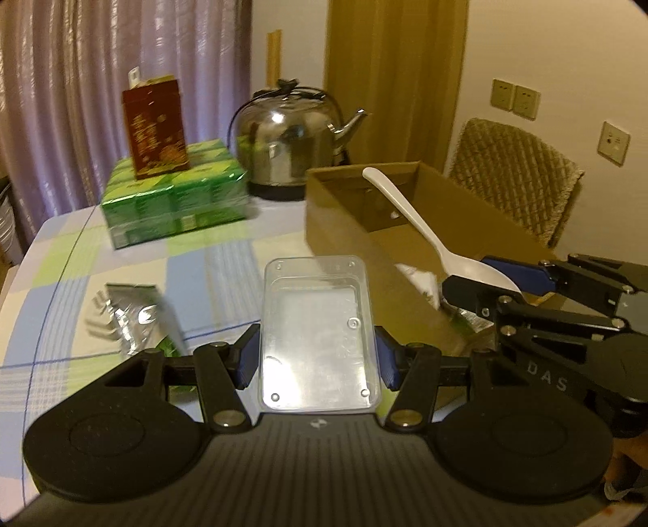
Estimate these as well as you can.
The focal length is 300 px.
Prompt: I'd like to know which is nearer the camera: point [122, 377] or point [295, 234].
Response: Point [122, 377]

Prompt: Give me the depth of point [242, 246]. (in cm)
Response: Approximately 48.6 centimeters

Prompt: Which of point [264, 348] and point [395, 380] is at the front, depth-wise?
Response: Point [395, 380]

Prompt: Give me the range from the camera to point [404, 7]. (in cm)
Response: Approximately 59.2 centimeters

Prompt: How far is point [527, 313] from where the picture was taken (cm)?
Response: Approximately 11.1 centimeters

